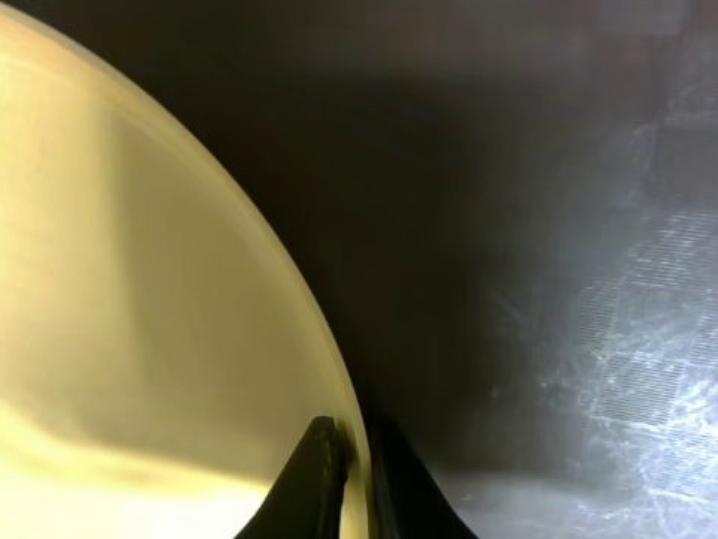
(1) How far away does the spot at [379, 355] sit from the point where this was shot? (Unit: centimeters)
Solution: 9.1 centimeters.
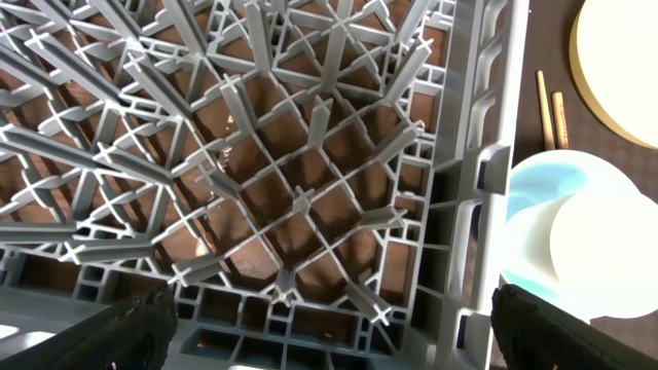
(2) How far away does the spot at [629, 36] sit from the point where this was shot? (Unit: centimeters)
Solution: 30.5 centimeters.
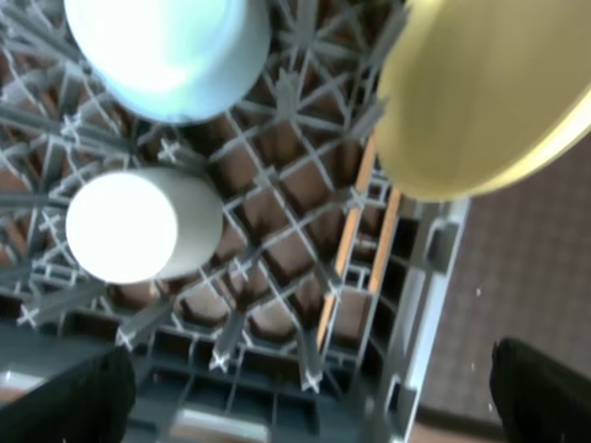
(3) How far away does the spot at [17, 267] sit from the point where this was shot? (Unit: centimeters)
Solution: 28.7 centimeters.
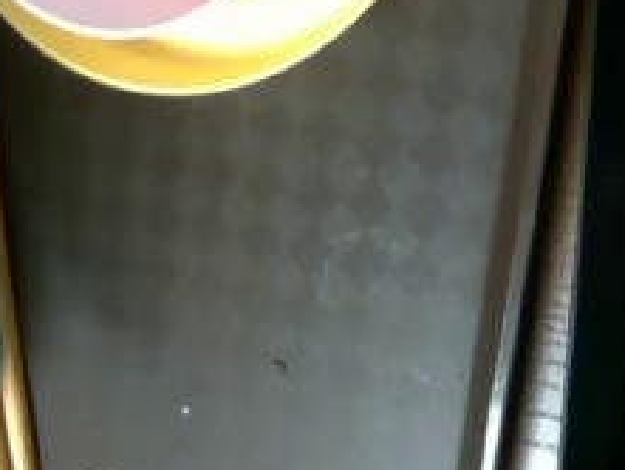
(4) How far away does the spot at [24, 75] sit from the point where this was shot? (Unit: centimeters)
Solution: 32.3 centimeters.
